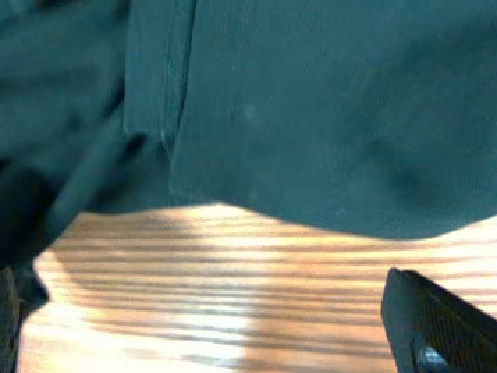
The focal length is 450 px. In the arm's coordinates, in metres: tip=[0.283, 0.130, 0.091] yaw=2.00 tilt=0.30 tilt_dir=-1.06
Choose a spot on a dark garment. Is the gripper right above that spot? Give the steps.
Dark garment: at (312, 18)
Going straight down, the gripper lands at: (274, 132)
Error right in the image ≈ 0.009 m
Error up in the image ≈ 0.041 m
Image right, in the arm's axes = (cos(yaw), sin(yaw)) = (cos(2.00), sin(2.00)) = (-0.416, 0.909)
Image up, in the arm's axes = (-sin(yaw), cos(yaw)) = (-0.909, -0.416)
Move = error right × image right + error up × image up = 0.009 × (-0.416, 0.909) + 0.041 × (-0.909, -0.416) = (-0.041, -0.009) m
New position = tip + move = (0.283, 0.130) + (-0.041, -0.009) = (0.242, 0.121) m
Distance to move = √((-0.041)² + (-0.009)²) = 0.042 m
Lined up (within 0.02 m)? 0.042 ≥ 0.02, so no
